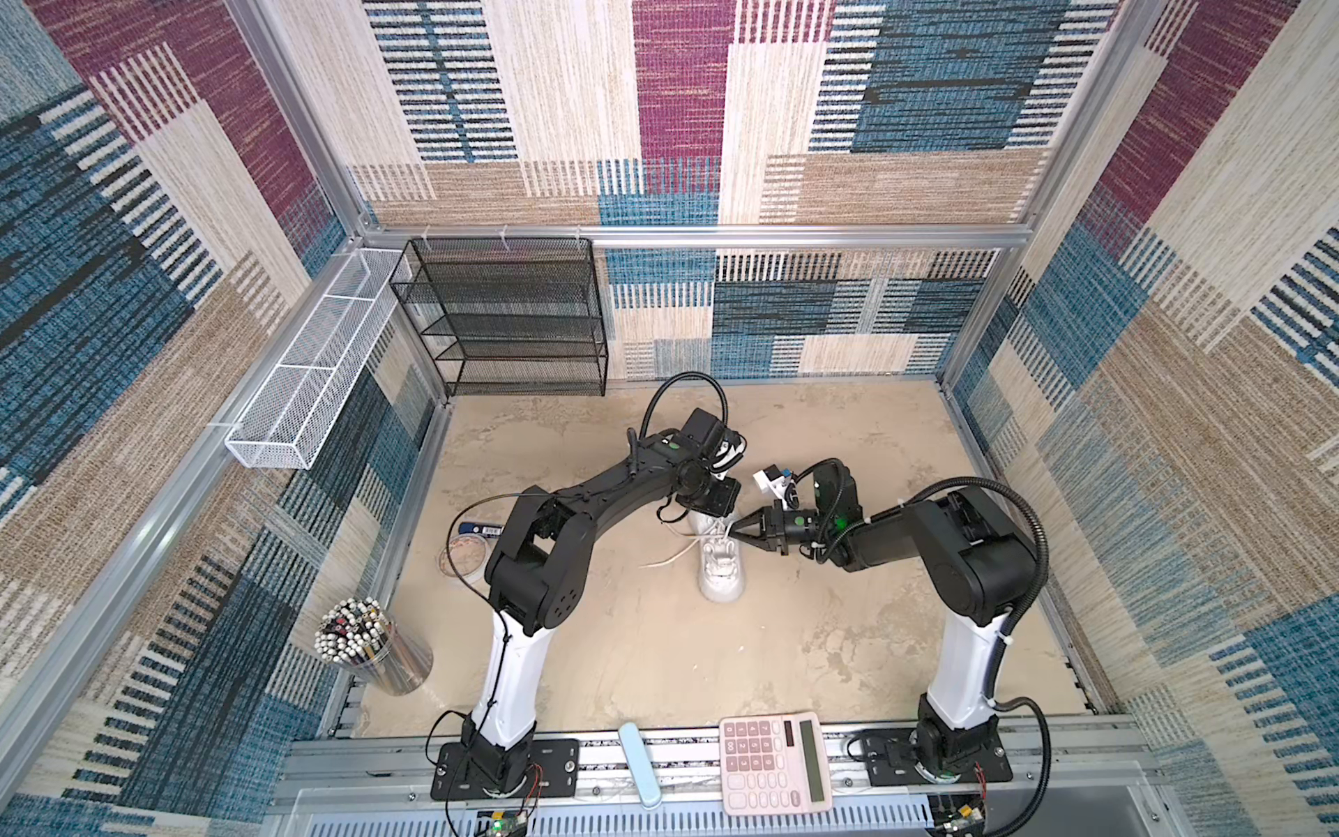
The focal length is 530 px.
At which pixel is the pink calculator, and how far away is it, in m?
(786, 751), 0.740 m
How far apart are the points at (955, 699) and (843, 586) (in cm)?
29.7
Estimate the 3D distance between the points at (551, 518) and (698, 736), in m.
0.447
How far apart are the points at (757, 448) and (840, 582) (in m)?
0.320
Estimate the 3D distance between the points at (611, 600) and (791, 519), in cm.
33.8
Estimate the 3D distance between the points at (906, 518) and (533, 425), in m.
0.812
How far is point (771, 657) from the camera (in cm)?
84.9
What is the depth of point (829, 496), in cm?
82.2
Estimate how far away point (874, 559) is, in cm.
72.6
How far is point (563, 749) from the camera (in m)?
0.766
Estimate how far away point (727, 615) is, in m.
0.878
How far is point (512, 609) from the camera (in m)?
0.579
